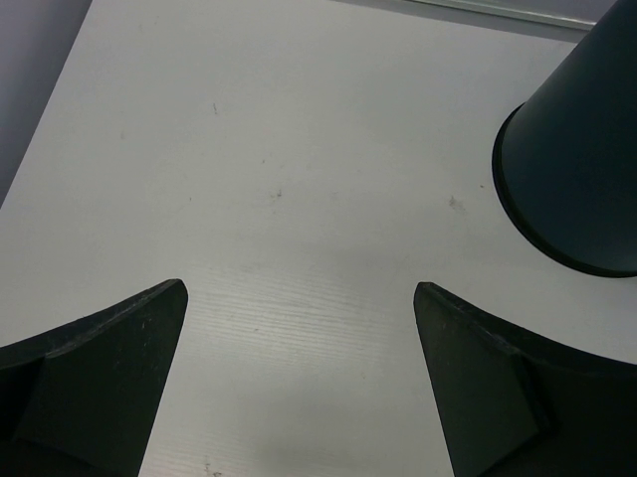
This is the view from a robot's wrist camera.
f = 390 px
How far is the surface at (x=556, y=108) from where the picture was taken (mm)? ~346 millimetres
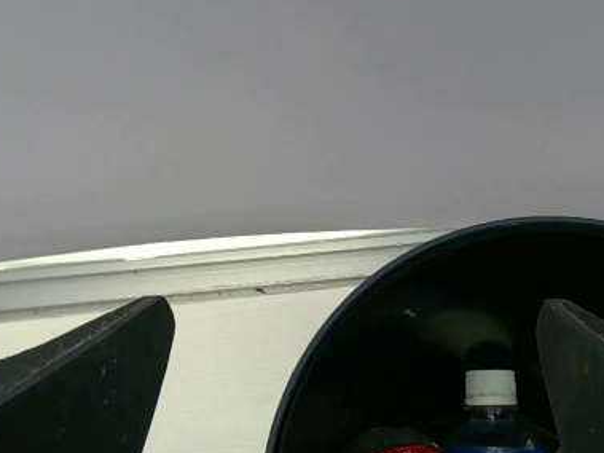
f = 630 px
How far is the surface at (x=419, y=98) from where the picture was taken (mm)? ~421 millimetres
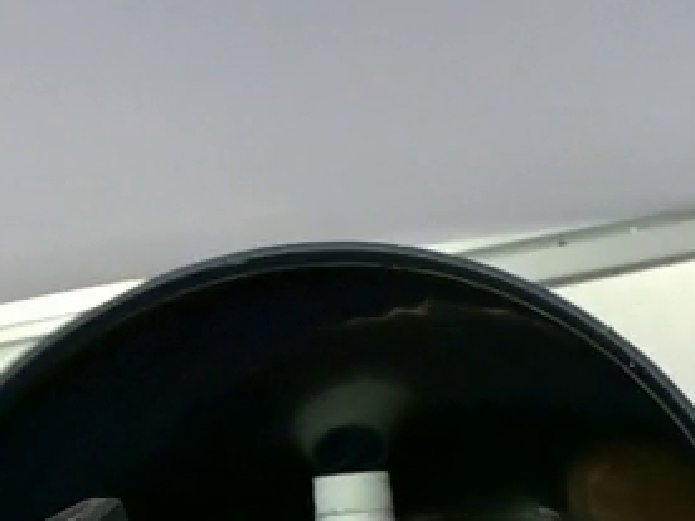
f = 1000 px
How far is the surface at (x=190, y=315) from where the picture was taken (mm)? ~275 millimetres
